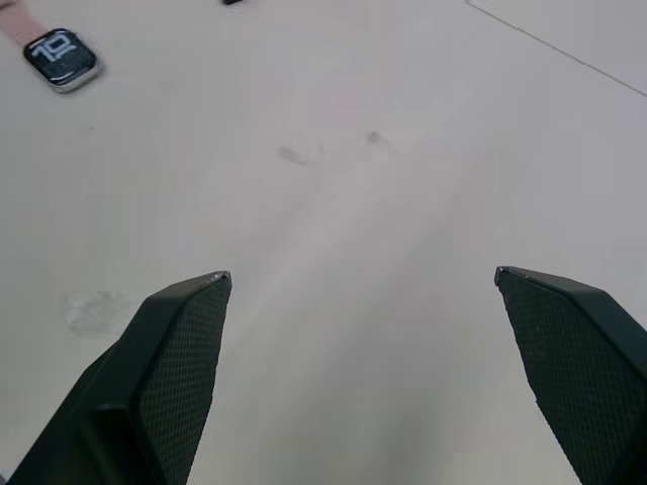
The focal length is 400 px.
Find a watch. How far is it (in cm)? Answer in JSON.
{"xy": [66, 63], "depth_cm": 24.1}
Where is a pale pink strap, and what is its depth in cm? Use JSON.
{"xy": [21, 27], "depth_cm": 26.5}
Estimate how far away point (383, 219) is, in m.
0.209
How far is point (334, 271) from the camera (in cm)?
19.5
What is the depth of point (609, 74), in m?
0.262
